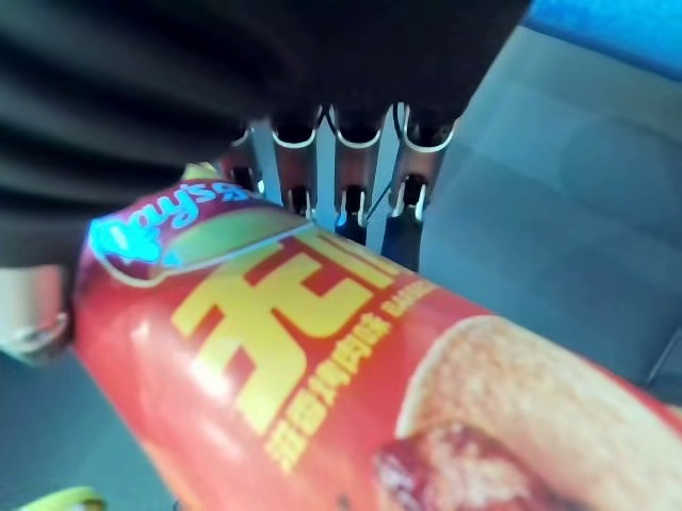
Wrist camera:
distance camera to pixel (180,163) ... 6.0 cm
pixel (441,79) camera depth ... 6.7 cm
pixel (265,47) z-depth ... 5.2 cm
